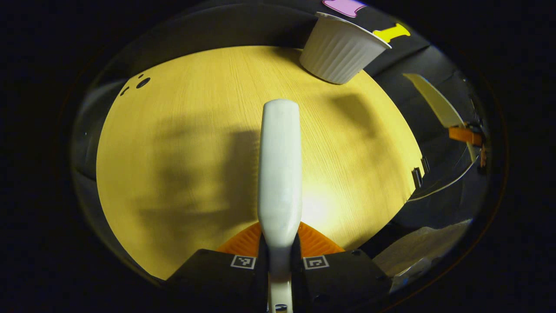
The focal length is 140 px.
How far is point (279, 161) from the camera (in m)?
0.105
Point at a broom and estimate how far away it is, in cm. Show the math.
Position in the image: (280, 173)
Endpoints: (257, 206), (302, 206)
Span in pixels = 302 − 257 = 45 px
Actual span ≈ 3.3 cm
Depth = focal length × actual span ÷ span in pixels = 140 × 3.3 ÷ 45 = 10.3 cm
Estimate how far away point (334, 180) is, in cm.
23.0
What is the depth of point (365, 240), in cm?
20.8
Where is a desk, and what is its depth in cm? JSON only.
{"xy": [173, 152], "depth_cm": 17.8}
